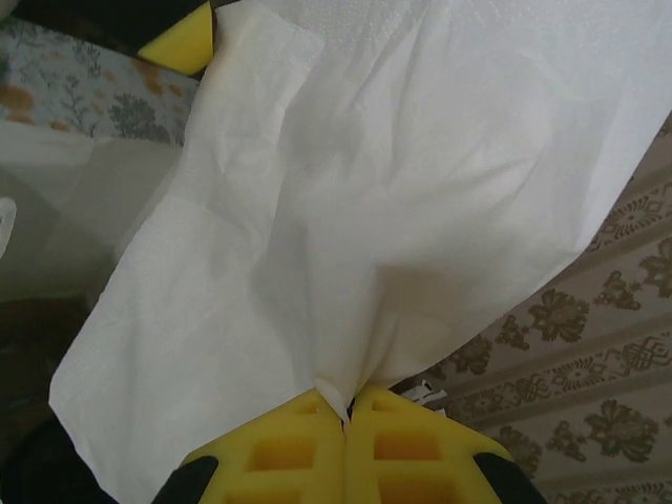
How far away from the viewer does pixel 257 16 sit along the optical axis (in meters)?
0.174

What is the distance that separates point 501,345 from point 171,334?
498mm

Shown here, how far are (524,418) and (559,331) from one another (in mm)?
127

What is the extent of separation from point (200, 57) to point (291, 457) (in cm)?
17.6

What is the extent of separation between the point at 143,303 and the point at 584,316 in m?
0.502

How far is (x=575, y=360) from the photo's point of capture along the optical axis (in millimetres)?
500

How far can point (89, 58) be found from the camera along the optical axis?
58.7 cm

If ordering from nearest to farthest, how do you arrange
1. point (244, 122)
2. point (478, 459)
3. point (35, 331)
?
1. point (478, 459)
2. point (244, 122)
3. point (35, 331)

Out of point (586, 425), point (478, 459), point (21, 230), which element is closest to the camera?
point (478, 459)

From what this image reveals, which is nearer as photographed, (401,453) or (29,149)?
(401,453)

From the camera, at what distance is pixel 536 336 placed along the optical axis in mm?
533

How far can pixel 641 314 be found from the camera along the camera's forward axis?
0.458 m

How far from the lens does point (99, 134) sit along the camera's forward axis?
0.537 meters

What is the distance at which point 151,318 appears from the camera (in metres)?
0.175

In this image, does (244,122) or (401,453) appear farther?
(244,122)

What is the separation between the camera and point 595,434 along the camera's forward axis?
484mm

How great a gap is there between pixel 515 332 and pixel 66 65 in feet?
2.329

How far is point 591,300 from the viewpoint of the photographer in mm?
491

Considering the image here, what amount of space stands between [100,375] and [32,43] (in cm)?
57.6

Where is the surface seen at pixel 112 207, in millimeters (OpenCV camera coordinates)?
(-156, -31, 281)

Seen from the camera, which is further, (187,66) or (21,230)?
(21,230)

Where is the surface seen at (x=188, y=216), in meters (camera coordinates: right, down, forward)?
(-0.066, -0.015, 0.179)

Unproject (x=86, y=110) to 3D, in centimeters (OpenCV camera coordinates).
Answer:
(-33.7, -18.8, 54.2)
